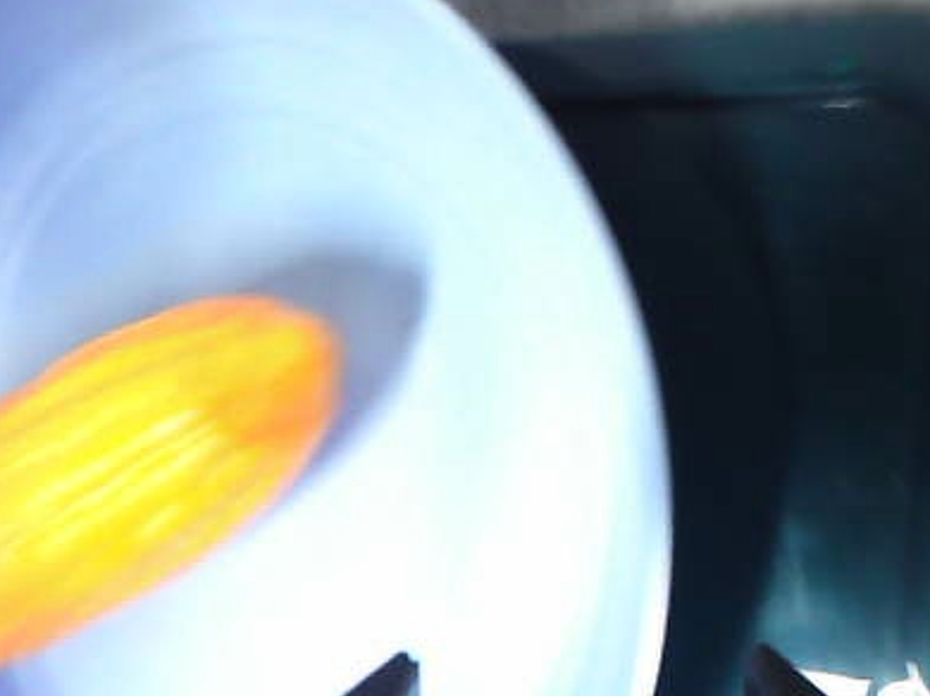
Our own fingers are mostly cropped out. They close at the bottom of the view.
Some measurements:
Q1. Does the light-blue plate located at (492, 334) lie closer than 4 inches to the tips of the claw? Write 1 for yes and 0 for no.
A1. 1

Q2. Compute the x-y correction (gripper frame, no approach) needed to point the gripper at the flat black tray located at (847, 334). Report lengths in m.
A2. 0.040 meters right and 0.026 meters up

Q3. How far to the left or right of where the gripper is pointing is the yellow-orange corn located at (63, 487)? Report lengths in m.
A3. 0.086 meters left

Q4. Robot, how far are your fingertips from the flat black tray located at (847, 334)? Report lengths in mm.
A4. approx. 71 millimeters

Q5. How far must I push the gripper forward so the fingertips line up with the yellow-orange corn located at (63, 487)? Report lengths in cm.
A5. approx. 5.8 centimeters

